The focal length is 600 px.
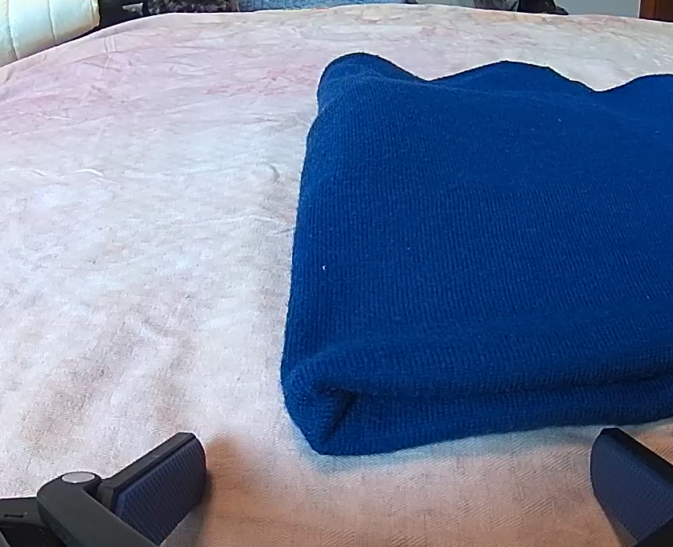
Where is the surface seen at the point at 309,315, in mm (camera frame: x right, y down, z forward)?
(-8, 12, 175)

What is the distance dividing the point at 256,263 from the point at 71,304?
74 mm

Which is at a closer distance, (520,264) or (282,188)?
(520,264)

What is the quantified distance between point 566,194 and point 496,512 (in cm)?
11.6

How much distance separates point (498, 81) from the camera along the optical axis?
1.117 ft

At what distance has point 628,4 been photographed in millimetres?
2115

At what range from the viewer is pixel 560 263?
175mm

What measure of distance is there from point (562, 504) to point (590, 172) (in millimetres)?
129

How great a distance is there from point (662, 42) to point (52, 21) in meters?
0.778

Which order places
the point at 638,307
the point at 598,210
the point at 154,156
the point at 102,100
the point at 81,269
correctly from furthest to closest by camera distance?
the point at 102,100 → the point at 154,156 → the point at 81,269 → the point at 598,210 → the point at 638,307

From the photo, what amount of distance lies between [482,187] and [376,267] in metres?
0.053

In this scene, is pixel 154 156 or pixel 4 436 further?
pixel 154 156

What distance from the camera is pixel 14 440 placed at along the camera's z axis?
0.157 m

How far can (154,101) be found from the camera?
0.435 meters

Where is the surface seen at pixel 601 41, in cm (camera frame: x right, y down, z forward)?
(29.0, -26.5, 59.1)

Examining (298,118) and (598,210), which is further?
(298,118)

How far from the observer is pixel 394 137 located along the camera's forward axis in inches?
9.37

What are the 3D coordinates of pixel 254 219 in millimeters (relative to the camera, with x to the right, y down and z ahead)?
(-36, -23, 257)

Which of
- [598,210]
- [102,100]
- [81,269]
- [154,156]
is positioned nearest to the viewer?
[598,210]

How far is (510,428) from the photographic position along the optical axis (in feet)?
0.486

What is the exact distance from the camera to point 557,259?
0.578ft

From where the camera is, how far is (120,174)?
315 millimetres

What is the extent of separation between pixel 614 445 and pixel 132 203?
0.788 ft
